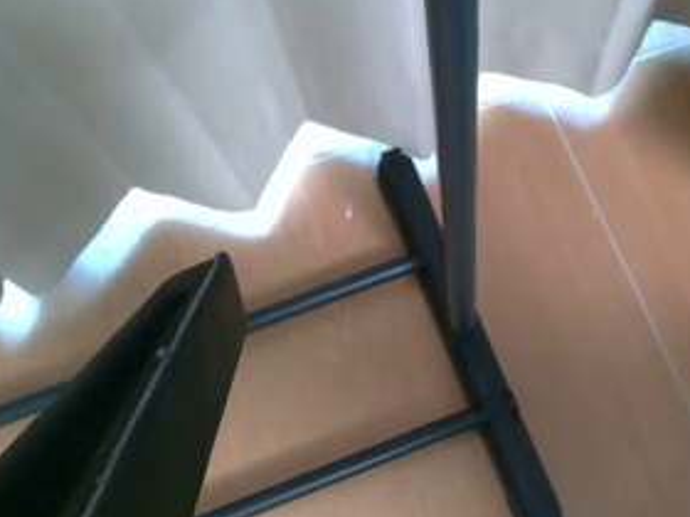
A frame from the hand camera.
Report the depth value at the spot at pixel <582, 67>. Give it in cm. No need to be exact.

80 centimeters

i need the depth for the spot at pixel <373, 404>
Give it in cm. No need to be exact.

76 centimeters

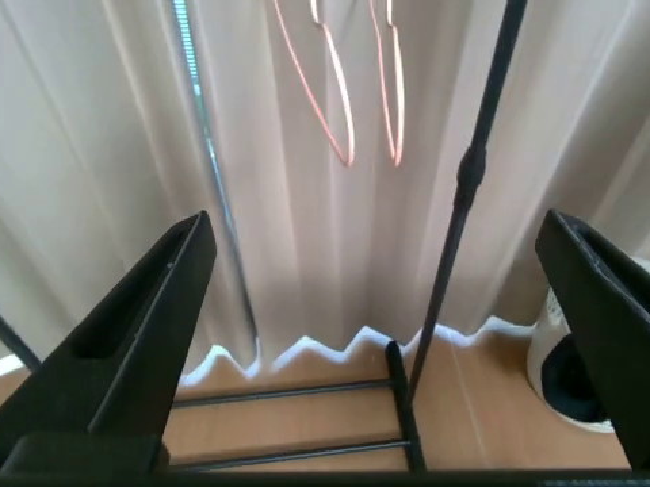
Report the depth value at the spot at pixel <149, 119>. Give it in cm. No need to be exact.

74 centimeters

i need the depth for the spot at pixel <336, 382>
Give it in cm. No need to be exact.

124 centimeters

